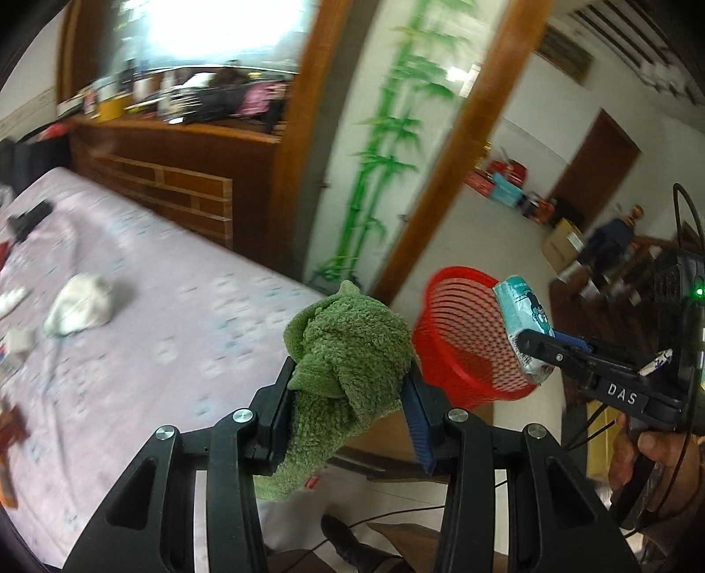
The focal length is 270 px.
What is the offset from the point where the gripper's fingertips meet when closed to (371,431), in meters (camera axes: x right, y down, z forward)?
(0.030, 0.172, 0.237)

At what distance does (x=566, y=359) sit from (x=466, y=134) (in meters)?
0.31

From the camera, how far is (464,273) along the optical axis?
375 millimetres

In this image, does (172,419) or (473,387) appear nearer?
(172,419)

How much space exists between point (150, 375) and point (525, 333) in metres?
0.32

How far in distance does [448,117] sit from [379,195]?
0.23m

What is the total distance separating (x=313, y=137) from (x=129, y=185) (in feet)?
1.80

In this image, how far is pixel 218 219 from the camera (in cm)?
54.8

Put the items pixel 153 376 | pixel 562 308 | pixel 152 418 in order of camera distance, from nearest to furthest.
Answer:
pixel 152 418 < pixel 153 376 < pixel 562 308

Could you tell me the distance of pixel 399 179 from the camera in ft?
1.69

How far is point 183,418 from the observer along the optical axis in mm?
189

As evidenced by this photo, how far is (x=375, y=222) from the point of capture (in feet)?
1.99

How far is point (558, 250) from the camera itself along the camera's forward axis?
2242 mm

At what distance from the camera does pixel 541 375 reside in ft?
0.49

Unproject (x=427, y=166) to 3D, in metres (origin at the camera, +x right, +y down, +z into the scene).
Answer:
(0.149, -0.247, 0.475)

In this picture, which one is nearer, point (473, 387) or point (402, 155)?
point (473, 387)

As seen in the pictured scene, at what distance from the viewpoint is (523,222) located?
2798mm

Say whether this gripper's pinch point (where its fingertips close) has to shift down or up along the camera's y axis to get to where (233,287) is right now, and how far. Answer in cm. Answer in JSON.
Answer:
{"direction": "up", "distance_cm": 4.1}

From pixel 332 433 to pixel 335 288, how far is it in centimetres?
71.3

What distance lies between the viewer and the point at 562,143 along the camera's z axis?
7.771 feet

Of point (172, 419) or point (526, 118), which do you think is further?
point (526, 118)

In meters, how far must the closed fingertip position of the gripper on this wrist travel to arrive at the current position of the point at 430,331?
0.17

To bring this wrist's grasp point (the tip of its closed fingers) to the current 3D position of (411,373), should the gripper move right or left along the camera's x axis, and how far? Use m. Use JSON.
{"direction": "right", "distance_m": 0.024}

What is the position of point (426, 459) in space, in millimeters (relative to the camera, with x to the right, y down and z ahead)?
(23, 50, 68)

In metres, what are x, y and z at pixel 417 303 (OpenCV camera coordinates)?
(0.356, 0.056, 1.424)

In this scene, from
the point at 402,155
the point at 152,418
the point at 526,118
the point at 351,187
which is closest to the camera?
the point at 152,418

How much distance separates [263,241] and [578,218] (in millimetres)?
4290
